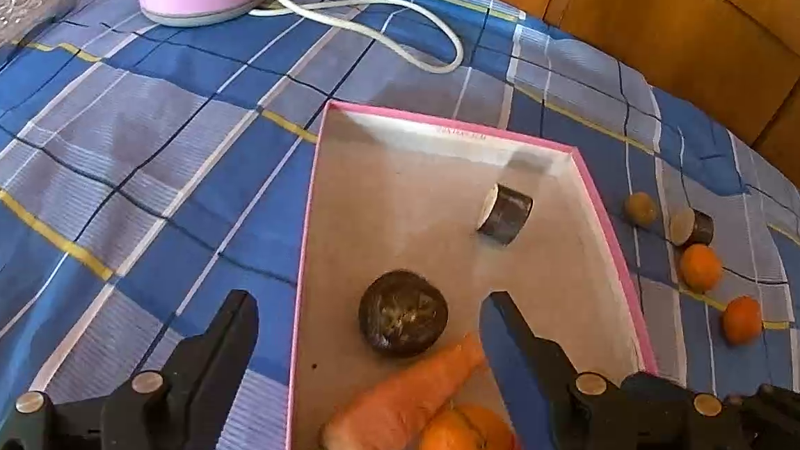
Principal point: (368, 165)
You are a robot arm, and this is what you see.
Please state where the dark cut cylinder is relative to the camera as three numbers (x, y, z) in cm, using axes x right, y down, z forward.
(7.8, 1.8, 23.7)

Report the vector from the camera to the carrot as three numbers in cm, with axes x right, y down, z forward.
(1.3, 8.6, 15.3)

